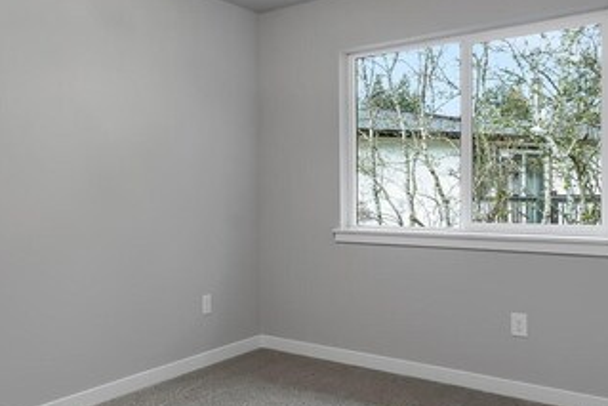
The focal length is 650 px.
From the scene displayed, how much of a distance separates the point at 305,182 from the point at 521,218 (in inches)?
51.6

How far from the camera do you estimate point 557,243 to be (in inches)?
133

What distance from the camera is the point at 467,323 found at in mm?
3661

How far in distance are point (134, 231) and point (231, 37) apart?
4.94 ft

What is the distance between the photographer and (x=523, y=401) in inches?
136

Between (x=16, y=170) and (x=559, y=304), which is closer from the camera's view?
(x=16, y=170)

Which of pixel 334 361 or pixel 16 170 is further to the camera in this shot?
pixel 334 361

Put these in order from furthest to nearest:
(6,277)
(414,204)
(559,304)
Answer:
(414,204)
(559,304)
(6,277)

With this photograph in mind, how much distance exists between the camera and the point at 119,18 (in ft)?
11.0

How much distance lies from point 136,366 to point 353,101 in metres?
2.10

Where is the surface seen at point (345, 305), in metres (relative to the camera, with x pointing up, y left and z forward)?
(-0.64, -0.25, 4.08)

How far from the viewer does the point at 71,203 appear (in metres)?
3.12

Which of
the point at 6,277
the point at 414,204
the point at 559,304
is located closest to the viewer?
the point at 6,277

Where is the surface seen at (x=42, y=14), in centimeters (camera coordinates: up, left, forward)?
(90, 125, 295)

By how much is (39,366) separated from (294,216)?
75.3 inches

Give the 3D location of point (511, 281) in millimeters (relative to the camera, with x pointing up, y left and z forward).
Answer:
(-405, -1060, 3524)

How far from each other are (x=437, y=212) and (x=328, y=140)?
80cm

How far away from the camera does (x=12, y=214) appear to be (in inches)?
111

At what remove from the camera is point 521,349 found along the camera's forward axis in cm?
351

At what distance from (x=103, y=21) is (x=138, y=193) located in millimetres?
933

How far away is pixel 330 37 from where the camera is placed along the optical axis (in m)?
4.11

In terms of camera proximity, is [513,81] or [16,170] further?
[513,81]

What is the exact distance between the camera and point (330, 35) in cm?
411
